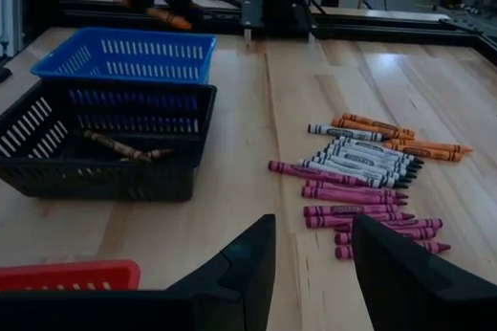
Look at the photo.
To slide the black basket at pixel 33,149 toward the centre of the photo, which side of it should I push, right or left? Left
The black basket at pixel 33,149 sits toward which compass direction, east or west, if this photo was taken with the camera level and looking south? East
